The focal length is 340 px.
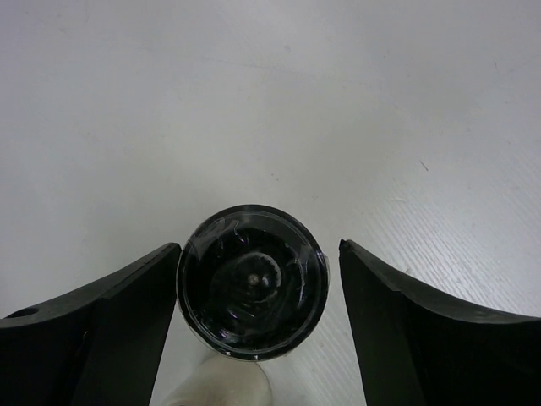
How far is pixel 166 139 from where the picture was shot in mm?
288

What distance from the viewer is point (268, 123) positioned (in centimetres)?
27.7

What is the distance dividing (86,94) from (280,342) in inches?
11.56

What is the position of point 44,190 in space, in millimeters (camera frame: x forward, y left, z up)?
(299, 206, 13)

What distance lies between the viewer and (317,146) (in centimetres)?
26.9

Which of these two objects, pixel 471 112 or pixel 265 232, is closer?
pixel 265 232

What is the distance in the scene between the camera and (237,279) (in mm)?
137

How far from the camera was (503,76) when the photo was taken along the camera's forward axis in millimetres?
255

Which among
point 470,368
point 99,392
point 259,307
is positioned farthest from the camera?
point 259,307

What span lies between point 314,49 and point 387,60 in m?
0.06

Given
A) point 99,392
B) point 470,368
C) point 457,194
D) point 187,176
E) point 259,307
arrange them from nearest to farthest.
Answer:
point 470,368 → point 99,392 → point 259,307 → point 457,194 → point 187,176

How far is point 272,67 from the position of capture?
0.927ft

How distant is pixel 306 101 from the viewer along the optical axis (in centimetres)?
27.5

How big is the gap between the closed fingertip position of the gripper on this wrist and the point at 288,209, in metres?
0.12

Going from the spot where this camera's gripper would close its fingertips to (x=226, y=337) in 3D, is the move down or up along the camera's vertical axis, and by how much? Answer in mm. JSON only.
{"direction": "down", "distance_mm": 32}

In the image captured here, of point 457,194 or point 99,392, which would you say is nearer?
point 99,392

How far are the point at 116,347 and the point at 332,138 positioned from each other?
0.22 metres

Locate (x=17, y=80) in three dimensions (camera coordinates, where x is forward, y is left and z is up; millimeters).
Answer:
(319, 246, 120)

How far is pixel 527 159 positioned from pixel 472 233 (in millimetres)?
68

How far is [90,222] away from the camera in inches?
11.36

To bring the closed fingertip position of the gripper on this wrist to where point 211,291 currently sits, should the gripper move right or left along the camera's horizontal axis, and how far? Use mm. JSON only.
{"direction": "left", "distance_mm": 19}

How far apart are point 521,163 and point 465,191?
1.79 inches

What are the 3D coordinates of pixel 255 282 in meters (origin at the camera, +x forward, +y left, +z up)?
(0.137, 0.007, -0.031)

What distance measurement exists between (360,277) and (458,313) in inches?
1.85

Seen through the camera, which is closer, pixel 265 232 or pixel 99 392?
pixel 99 392

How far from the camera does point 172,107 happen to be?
0.29m

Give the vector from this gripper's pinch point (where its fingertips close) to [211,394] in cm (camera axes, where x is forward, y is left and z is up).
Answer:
(3.5, 2.8, -8.6)
